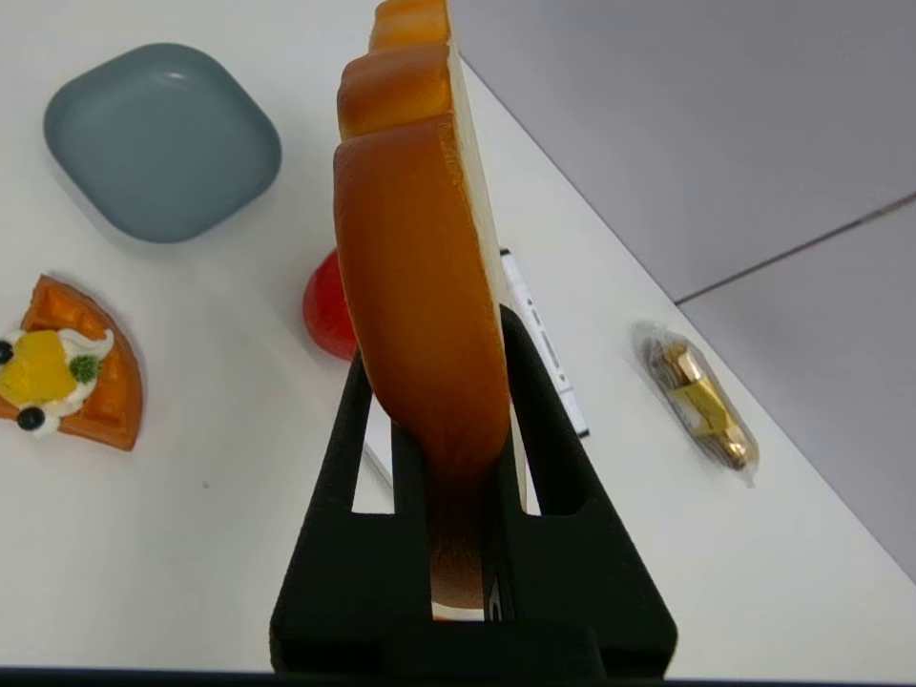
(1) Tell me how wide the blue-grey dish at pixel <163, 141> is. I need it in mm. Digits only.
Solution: 134
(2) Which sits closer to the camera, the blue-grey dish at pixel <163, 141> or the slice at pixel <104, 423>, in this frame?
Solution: slice
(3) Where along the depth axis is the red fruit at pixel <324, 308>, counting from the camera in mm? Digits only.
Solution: 382
